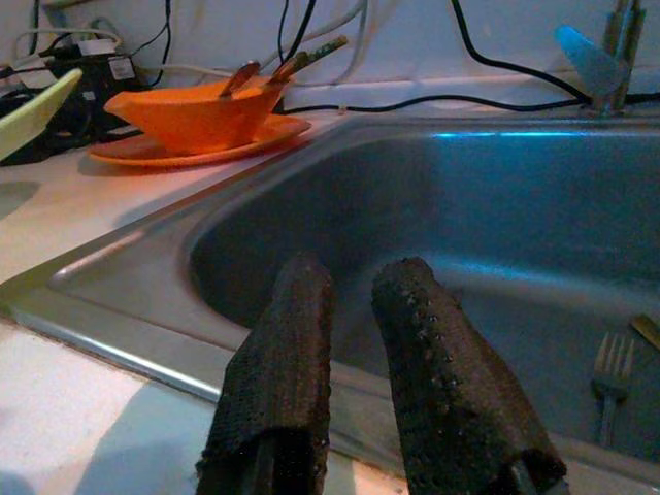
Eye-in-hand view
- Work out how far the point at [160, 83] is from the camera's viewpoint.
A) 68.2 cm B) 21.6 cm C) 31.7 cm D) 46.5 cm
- A
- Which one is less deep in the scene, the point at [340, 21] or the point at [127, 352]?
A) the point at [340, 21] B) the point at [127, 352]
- B
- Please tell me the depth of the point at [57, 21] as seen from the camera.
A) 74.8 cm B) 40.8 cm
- A
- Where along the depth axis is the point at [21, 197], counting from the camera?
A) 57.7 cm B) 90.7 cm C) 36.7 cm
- C
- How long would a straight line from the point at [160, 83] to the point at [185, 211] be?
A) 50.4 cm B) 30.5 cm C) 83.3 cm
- A
